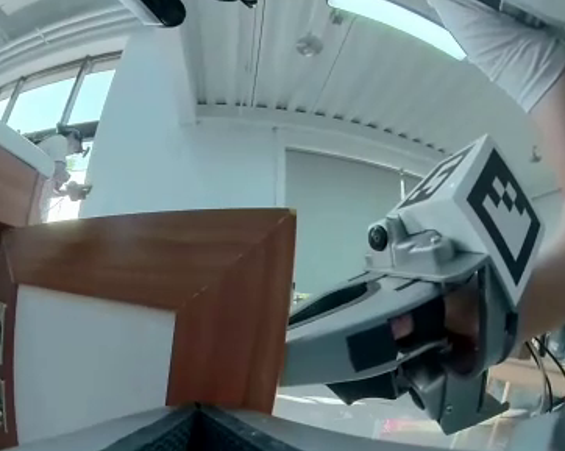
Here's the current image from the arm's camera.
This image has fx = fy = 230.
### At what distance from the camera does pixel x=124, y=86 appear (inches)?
120.7

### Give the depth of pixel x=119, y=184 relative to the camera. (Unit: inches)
102.6

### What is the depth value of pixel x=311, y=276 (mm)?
3036

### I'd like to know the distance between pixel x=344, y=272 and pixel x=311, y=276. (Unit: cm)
46.8

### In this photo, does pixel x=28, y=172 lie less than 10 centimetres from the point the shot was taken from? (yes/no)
No

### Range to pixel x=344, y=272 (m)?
3.182

